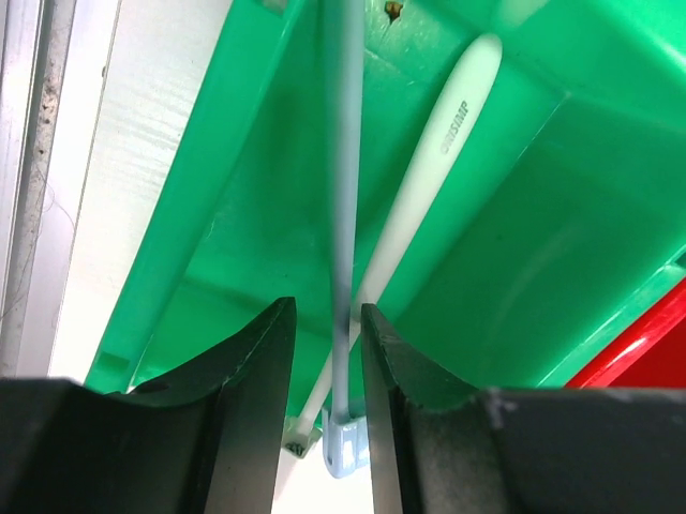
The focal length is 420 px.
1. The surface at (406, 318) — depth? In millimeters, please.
196 millimeters
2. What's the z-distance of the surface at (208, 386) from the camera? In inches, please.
2.9 inches
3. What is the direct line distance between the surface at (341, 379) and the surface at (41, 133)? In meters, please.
0.152 meters
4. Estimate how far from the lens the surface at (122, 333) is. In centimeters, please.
9.8 centimeters
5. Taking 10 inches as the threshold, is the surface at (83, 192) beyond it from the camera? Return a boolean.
false
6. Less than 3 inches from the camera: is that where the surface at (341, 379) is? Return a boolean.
false
